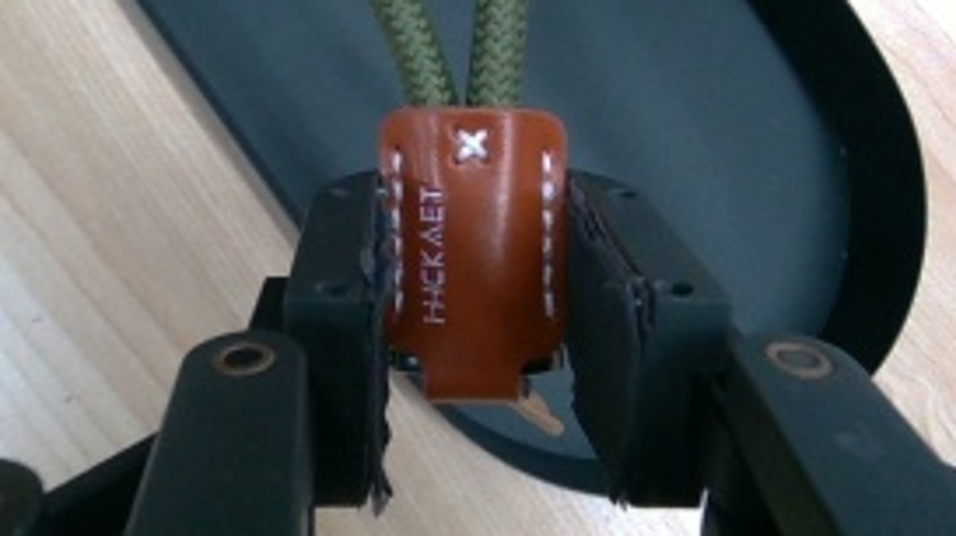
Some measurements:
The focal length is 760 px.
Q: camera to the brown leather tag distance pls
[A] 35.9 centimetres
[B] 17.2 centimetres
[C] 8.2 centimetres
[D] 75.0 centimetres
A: C
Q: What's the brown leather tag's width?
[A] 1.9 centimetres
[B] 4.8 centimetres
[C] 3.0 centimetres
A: A
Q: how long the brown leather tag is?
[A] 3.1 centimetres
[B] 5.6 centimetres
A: A
